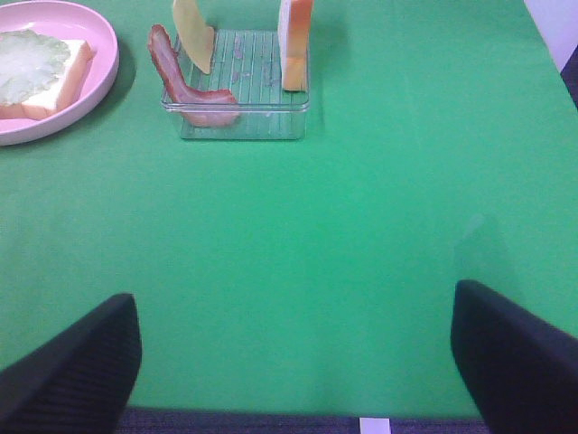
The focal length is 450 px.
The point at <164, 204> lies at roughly 39.5 centimetres from the camera.
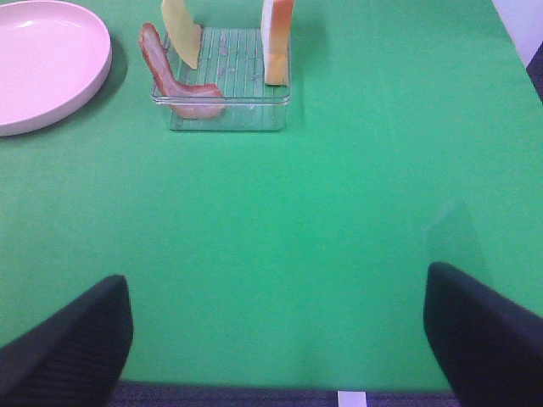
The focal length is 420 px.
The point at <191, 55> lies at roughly 48.8 centimetres from the camera.
